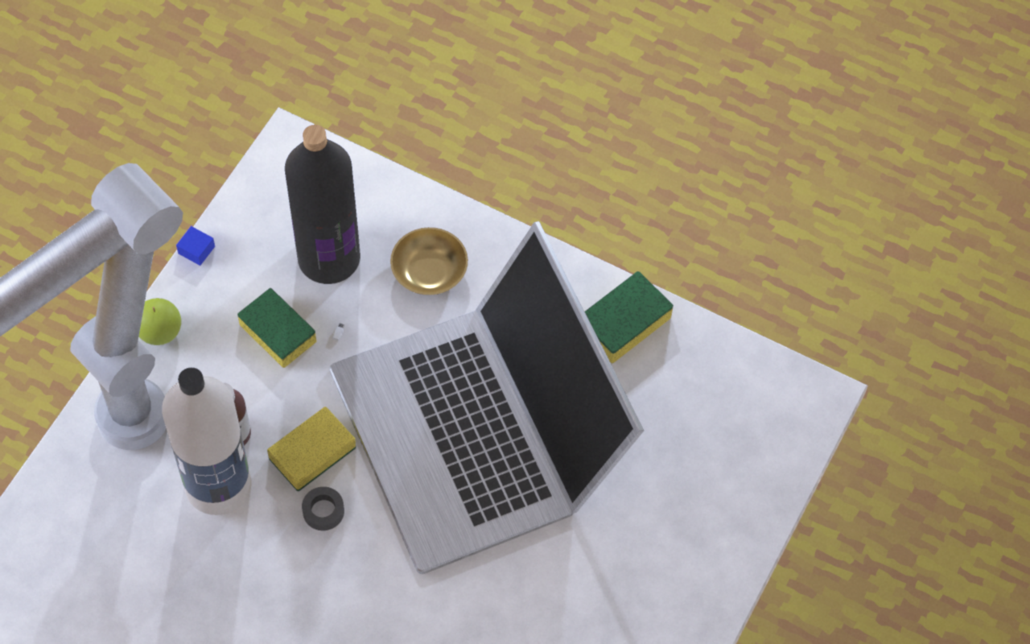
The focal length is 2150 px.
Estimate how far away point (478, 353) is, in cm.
291.1
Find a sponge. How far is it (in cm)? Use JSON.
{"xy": [628, 315], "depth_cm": 291.7}
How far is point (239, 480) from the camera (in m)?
2.75
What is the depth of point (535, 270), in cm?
281.0
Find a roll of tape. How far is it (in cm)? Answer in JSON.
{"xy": [321, 496], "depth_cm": 280.7}
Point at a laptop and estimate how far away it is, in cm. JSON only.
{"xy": [491, 414], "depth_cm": 286.9}
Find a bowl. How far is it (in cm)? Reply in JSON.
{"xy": [429, 261], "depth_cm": 298.8}
